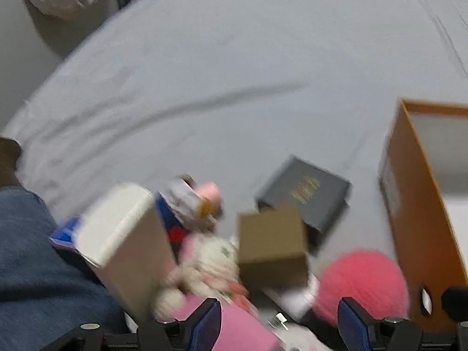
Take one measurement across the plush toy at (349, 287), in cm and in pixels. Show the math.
Physical span ≈ 7.4 cm
Opposite edges: (317, 292), (405, 280)
Span in the image = √((405 - 317)² + (292 - 280)²) = 89 px
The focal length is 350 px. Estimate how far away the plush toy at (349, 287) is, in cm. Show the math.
Depth = focal length · physical span / span in the image = 350 · 7.4 / 89 = 29.1 cm
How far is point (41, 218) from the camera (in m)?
0.31
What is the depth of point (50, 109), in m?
0.53
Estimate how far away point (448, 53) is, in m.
0.62
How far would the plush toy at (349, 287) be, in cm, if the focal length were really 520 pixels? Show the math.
Depth = focal length · physical span / span in the image = 520 · 7.4 / 89 = 43.2 cm
